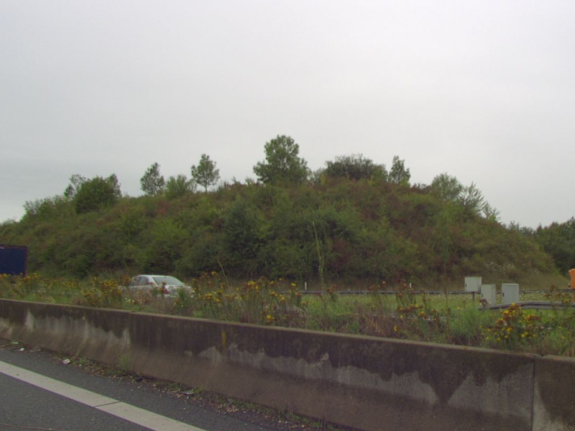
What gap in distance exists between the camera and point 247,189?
250 ft

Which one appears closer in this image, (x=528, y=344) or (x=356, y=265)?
(x=528, y=344)

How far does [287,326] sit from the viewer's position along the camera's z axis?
6.31 meters

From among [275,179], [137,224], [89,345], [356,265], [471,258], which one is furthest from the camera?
[275,179]

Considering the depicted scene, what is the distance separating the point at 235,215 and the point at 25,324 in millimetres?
47199

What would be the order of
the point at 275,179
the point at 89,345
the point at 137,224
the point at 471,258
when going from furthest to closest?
the point at 275,179 > the point at 137,224 > the point at 471,258 > the point at 89,345

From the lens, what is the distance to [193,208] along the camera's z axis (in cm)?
7286

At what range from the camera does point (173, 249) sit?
202 feet

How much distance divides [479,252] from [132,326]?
2406 inches

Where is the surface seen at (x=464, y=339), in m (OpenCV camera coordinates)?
(1.80, 1.22, 5.61)

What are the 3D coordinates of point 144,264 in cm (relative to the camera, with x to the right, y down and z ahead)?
(-1534, 518, 6197)

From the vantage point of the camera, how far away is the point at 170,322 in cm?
732

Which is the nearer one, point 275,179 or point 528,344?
point 528,344

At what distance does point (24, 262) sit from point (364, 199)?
38.9 meters

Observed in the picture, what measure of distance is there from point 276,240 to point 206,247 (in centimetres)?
728

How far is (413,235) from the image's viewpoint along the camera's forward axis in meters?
63.7

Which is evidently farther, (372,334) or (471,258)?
(471,258)

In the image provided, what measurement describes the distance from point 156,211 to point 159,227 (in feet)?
51.5

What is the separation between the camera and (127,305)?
367 inches

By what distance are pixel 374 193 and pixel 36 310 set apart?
60.9 metres

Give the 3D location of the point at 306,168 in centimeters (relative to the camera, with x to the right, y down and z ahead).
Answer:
(269, -622, 7868)

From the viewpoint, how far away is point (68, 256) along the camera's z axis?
7410 cm

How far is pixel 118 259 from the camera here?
66.0 metres
